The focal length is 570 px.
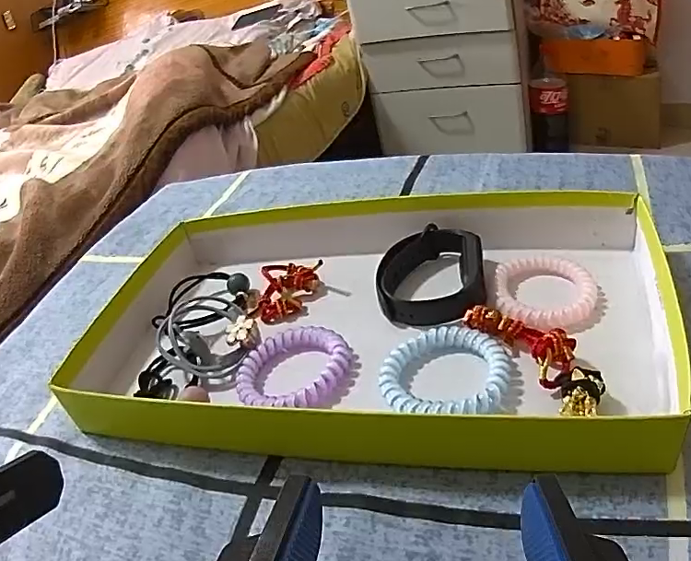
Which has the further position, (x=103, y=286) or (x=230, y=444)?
(x=103, y=286)

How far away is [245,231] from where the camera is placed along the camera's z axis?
1.139ft

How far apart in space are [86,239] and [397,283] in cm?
54.3

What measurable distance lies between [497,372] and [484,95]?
122.3 cm

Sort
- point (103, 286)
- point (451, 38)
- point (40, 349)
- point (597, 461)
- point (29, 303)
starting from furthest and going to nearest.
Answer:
point (451, 38), point (29, 303), point (103, 286), point (40, 349), point (597, 461)

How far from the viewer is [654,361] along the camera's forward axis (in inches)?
8.16

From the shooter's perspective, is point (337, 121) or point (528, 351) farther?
point (337, 121)

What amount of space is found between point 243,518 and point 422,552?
71 mm

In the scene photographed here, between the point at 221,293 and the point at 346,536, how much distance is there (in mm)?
188

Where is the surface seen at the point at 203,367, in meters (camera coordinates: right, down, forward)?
(-0.069, 0.040, 0.265)

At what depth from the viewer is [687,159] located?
1.113ft

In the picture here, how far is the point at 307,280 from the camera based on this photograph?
11.95 inches

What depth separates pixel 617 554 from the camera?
0.08 meters

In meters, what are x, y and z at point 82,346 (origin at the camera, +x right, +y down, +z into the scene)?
(-0.138, 0.031, 0.273)

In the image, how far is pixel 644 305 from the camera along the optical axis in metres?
0.24

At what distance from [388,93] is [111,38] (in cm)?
133.3

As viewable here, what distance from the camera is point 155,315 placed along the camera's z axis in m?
0.33

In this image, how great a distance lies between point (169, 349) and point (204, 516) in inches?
4.57

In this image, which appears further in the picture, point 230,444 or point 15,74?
point 15,74

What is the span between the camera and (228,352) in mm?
282

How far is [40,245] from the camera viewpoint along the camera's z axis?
65.1 centimetres

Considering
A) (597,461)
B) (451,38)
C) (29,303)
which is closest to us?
(597,461)

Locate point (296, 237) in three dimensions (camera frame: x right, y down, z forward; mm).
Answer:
(-29, -26, 337)
